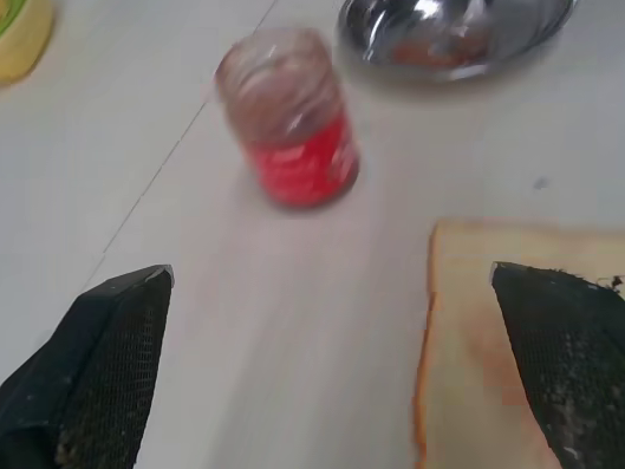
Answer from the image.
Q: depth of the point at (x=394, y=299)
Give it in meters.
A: 0.211 m
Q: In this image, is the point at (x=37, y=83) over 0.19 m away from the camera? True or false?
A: True
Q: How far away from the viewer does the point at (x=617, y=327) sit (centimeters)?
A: 6.9 cm
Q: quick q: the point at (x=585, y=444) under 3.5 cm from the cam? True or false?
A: False
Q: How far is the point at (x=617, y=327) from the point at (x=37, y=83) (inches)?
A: 19.1 in
